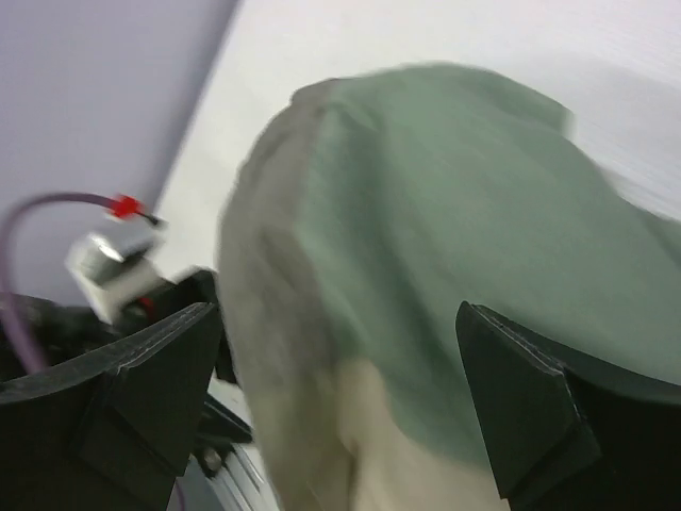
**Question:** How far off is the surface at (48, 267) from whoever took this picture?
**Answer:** Around 70.2 cm.

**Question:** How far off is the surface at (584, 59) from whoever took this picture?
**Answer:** Around 31.0 cm.

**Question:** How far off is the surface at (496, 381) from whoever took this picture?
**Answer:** Around 11.5 cm.

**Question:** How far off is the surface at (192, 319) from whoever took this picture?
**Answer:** Around 12.6 cm.

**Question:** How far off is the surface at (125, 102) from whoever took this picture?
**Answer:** Around 61.5 cm.

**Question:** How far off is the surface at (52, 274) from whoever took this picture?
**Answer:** Around 71.4 cm.

